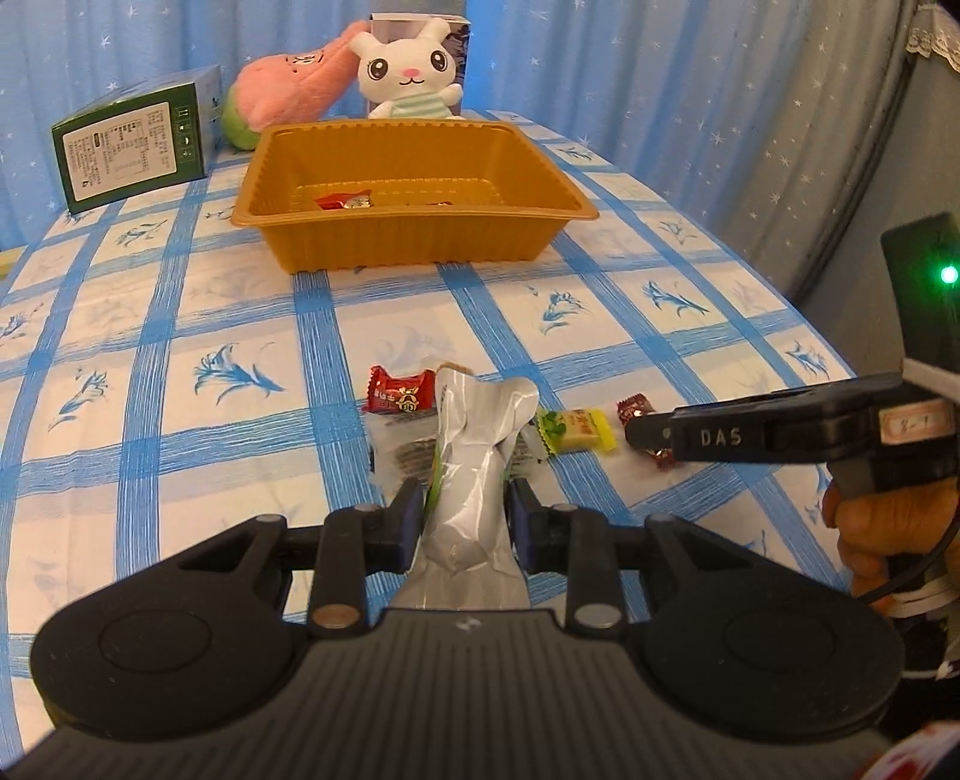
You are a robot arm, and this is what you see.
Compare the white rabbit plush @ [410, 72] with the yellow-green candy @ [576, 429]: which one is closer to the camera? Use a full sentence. Looking at the white rabbit plush @ [410, 72] and the yellow-green candy @ [576, 429], what sits nearer the lens is the yellow-green candy.
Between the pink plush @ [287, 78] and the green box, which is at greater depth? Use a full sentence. Between the pink plush @ [287, 78] and the green box, the more distant from the lens is the pink plush.
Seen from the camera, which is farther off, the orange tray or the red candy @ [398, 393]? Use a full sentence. Of the orange tray and the red candy @ [398, 393], the camera is farther from the orange tray.
